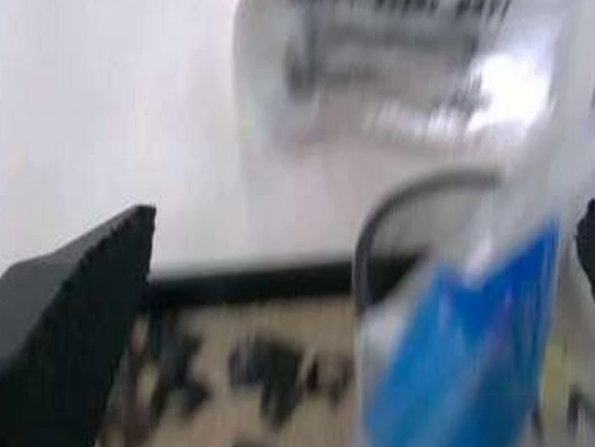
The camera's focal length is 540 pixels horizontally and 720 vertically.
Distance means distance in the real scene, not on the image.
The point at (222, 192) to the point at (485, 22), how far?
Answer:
That's roughly 30.9 cm.
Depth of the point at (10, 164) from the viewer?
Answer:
It's 56.0 cm away.
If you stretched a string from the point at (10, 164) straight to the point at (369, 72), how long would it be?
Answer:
37.0 cm
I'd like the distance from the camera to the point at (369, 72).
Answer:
Estimated at 54.1 cm.
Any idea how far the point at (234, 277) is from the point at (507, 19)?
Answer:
Roughly 37.7 cm in a straight line.
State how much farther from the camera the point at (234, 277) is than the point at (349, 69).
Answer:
12.9 cm.
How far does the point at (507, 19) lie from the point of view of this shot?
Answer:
The depth is 51.3 cm.
